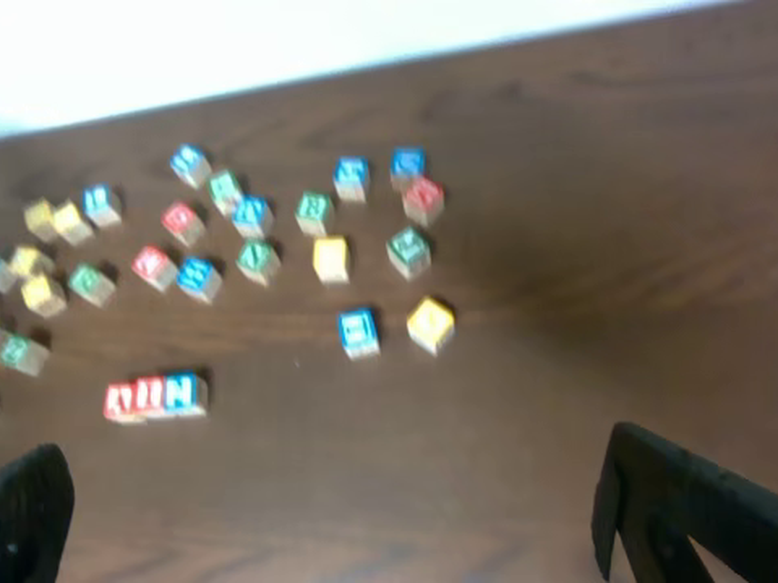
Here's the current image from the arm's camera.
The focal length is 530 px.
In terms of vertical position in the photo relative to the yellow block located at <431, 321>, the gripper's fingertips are further down.
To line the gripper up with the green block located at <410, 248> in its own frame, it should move 7.8 cm to the right and 9.8 cm down.
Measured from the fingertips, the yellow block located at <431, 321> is 37.3 cm away.
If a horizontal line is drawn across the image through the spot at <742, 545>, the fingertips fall above it.
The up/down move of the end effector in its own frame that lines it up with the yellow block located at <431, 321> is 14.3 cm down.
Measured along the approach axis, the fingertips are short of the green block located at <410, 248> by 39.2 cm.
